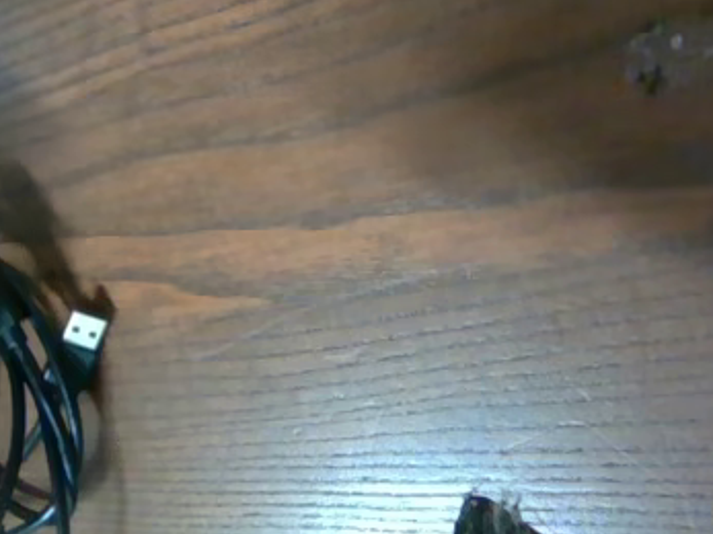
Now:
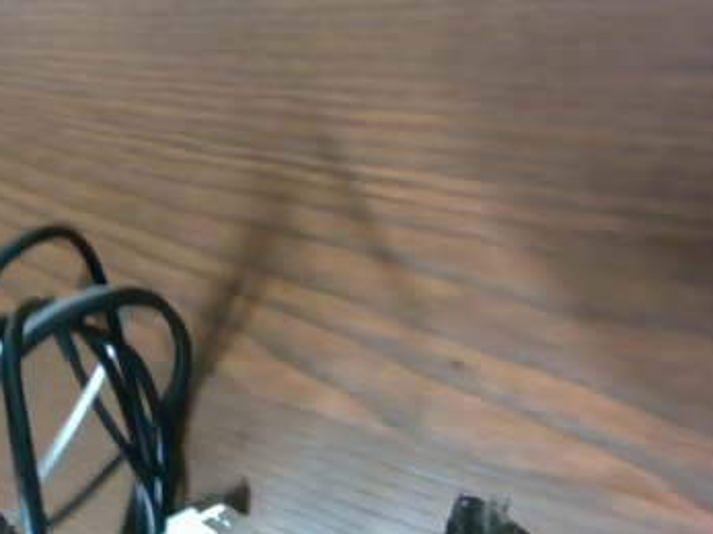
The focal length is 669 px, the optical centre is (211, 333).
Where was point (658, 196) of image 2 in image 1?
[91, 55]
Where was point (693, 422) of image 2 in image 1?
[172, 228]
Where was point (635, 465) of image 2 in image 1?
[153, 281]
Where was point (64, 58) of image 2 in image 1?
out of view
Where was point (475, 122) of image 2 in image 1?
out of view
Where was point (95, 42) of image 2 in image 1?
out of view
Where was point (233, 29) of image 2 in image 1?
out of view
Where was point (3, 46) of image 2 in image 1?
out of view
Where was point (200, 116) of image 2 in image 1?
out of view
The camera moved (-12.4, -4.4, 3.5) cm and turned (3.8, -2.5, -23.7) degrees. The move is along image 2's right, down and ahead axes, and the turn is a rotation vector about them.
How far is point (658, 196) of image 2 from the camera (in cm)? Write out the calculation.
In image 1: (91, 55)
Lens distortion: small
Without the rotation = (91, 55) rotated by (-3.8, 2.5, 23.7) degrees = (232, 87)
Parallax in x = 232 - 658 = -426 px
Pixels from centre = 232 - 211 = 21 px
Depth = (focal length × move right - pixels from centre × move ahead) / parallax = (669 × (-12.4) - 21 × 3.5) / (-426) = (-8295.6 - 73.5) / (-426) = -8369.1 / (-426) = 19.6 cm
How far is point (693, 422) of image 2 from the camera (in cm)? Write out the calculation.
In image 1: (172, 228)
Lens distortion: small
Without the rotation = (172, 228) rotated by (-3.8, 2.5, 23.7) degrees = (237, 271)
Parallax in x = 237 - 693 = -456 px
Pixels from centre = 237 - 211 = 26 px
Depth = (focal length × move right - pixels from centre × move ahead) / parallax = (669 × (-12.4) - 26 × 3.5) / (-456) = (-8295.6 - 91) / (-456) = -8386.6 / (-456) = 18.4 cm
